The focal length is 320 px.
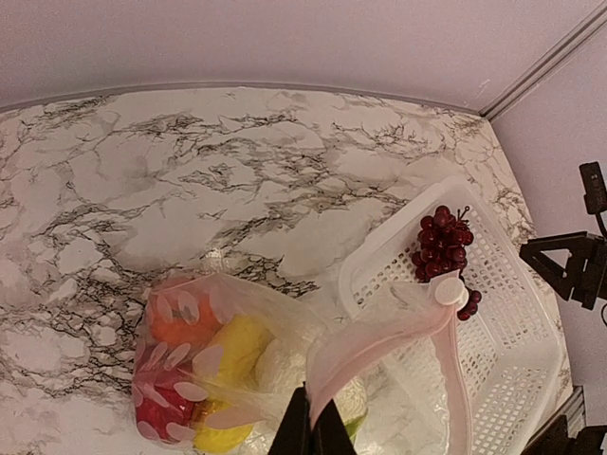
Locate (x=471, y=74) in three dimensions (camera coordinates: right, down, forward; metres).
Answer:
(0.344, -0.337, 0.561)

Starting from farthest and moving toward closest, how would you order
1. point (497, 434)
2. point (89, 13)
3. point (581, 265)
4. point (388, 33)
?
1. point (388, 33)
2. point (497, 434)
3. point (89, 13)
4. point (581, 265)

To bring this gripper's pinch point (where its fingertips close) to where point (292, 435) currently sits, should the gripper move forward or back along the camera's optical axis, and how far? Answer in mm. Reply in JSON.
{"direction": "back", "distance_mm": 28}

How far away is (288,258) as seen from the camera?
15.31 inches

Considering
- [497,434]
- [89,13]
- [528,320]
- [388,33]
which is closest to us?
[89,13]

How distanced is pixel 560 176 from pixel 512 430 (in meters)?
0.547

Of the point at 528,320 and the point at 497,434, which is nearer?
the point at 497,434

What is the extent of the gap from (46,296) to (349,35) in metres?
0.547

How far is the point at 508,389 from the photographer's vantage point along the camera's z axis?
1.262 ft

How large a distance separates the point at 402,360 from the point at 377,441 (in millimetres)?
111

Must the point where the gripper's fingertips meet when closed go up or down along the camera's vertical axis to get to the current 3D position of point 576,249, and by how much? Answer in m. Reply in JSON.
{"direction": "up", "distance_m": 0.037}

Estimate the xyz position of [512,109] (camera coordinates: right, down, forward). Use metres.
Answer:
(0.504, -0.308, 0.645)

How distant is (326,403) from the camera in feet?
0.260

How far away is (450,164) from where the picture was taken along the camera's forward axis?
0.563 m

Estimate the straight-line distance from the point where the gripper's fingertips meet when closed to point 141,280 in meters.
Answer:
0.295

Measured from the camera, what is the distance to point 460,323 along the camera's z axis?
1.437 feet

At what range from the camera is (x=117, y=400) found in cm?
26.6

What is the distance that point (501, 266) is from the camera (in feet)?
1.327

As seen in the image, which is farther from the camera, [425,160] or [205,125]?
[425,160]

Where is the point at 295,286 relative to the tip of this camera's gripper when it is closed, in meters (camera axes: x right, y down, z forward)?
(-0.018, 0.010, 0.286)

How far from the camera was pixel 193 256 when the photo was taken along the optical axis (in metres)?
0.350

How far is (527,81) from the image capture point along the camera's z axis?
1.883 ft

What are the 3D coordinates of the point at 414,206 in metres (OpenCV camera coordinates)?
(0.120, -0.031, 0.349)

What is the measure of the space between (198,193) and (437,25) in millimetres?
464

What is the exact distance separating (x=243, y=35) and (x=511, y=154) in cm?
66.1

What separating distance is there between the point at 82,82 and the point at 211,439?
498mm
